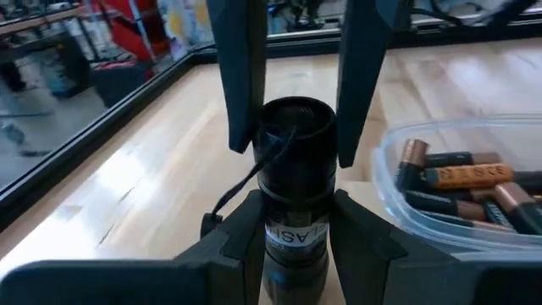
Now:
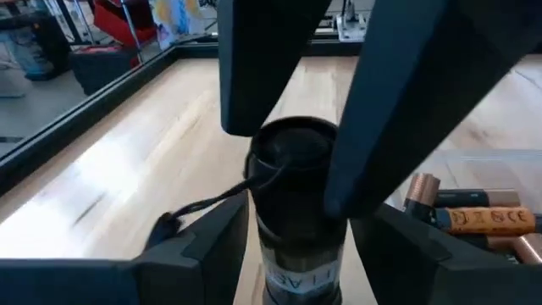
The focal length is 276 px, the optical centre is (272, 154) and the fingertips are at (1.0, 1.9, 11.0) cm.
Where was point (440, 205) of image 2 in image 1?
[430, 166]
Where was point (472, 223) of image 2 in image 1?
[457, 178]
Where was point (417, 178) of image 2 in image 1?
[408, 143]
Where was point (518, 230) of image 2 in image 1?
[497, 181]
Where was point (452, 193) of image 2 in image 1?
[441, 156]
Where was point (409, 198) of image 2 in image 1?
[403, 161]
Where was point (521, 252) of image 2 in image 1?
[498, 199]
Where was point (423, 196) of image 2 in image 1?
[414, 158]
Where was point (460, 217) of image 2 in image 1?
[446, 173]
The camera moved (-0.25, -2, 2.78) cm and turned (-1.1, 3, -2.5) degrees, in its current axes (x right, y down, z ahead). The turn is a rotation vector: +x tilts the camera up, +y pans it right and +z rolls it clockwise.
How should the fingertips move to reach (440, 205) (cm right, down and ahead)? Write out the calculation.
Same point in image 1: (430, 166)
Lens distortion: small
Without the rotation = (430, 166) rotated by (1.1, -3, 2.5) degrees = (411, 167)
Shift in y = 167 - 205 = -38 px
Pixels from centre = 167 - 154 = 13 px
Depth = (focal length × move down - pixels from centre × move ahead) / shift = (276 × (-2) - 13 × 2.78) / (-38) = (-552 - 36.14) / (-38) = -588.14 / (-38) = 15.5 cm
Right of the camera ≈ 9.6 cm
Down from the camera ≈ 2.9 cm
From the fingertips = (right, down, depth) - fingertips = (9.6, 2.9, 15.5) - (1.0, 1.9, 11.0) = (8.6, 1.0, 4.5) cm
Between the fingers? no
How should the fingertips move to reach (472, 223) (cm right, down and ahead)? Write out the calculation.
Same point in image 1: (457, 178)
Lens distortion: small
Without the rotation = (457, 178) rotated by (1.1, -3, 2.5) degrees = (435, 179)
Shift in y = 179 - 223 = -44 px
Pixels from centre = 179 - 154 = 25 px
Depth = (focal length × move down - pixels from centre × move ahead) / shift = (276 × (-2) - 25 × 2.78) / (-44) = (-552 - 69.5) / (-44) = -621.5 / (-44) = 14.1 cm
Right of the camera ≈ 10.4 cm
Down from the camera ≈ 3.6 cm
From the fingertips = (right, down, depth) - fingertips = (10.4, 3.6, 14.1) - (1.0, 1.9, 11.0) = (9.4, 1.7, 3.1) cm
Between the fingers? no
